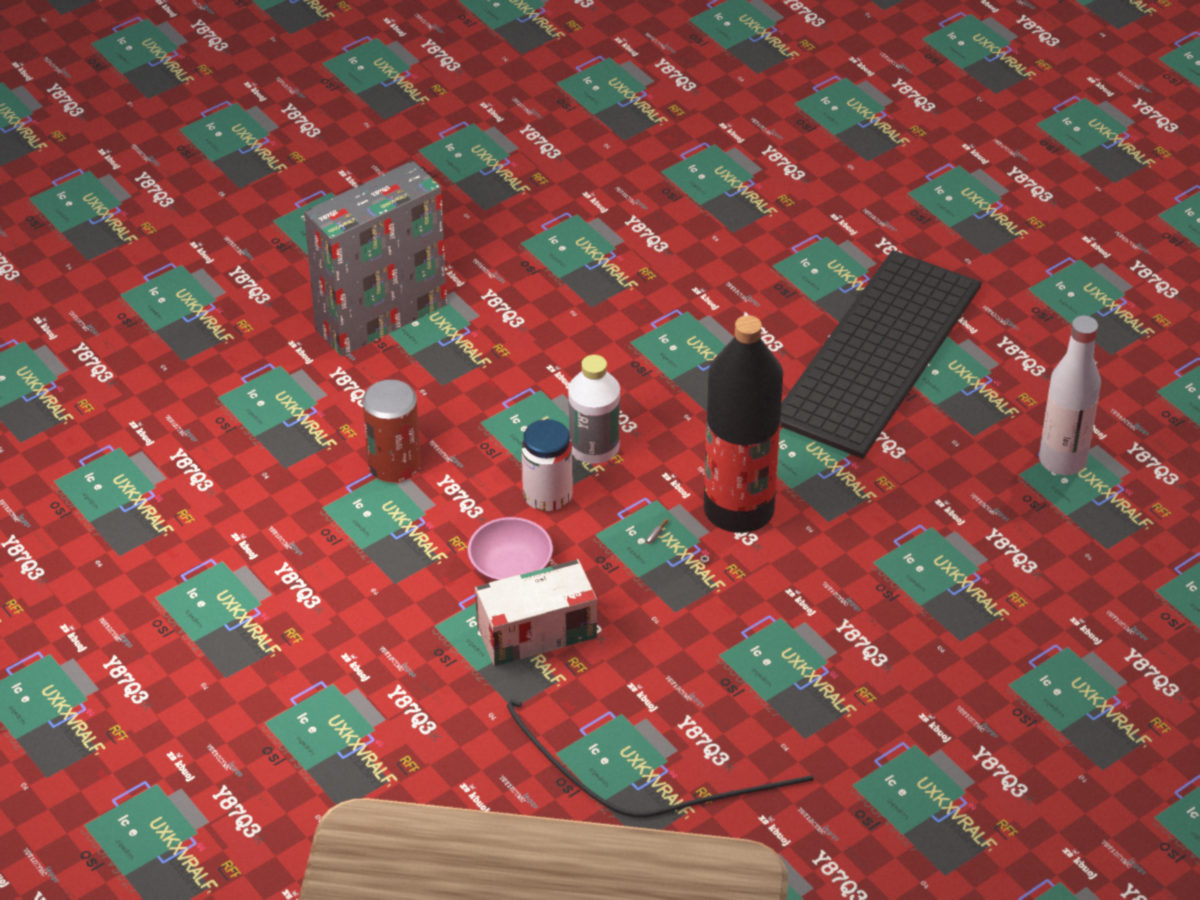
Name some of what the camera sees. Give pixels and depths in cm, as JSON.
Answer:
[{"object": "bottle", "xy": [594, 412], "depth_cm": 363.6}]

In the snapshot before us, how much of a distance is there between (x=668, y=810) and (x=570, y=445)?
504 mm

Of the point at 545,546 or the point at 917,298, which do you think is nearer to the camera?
the point at 545,546

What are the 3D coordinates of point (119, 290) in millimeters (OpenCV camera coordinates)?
(-634, -211, 3919)

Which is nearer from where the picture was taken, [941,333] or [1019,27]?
[941,333]

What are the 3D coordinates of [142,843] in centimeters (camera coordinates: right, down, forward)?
(-50.9, 43.8, 330.1)

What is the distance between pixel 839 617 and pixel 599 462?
381mm

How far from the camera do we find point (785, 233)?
4.00 m

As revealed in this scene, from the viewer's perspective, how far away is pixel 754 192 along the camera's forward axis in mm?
4053

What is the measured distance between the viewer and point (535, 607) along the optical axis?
3444mm

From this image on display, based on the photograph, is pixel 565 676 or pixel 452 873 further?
pixel 565 676

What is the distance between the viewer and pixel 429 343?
12.630 ft

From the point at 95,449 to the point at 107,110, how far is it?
0.66 meters

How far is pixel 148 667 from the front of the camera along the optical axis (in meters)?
3.48

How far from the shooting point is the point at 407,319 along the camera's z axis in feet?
12.69

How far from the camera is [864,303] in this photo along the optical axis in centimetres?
387.7

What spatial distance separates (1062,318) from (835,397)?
0.35 m

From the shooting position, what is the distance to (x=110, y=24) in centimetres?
430.6
